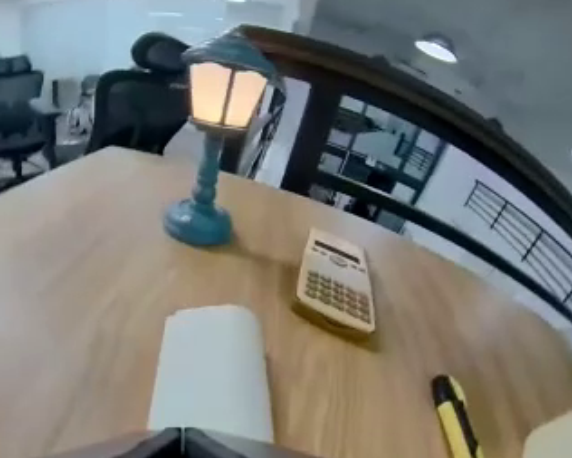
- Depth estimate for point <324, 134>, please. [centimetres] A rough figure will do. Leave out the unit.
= 56
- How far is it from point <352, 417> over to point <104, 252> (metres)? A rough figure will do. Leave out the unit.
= 0.23
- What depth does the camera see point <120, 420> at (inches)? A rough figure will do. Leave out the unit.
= 4
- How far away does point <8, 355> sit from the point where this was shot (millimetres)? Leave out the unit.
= 89
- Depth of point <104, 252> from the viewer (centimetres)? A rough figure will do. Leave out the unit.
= 20
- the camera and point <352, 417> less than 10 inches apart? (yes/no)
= Yes.
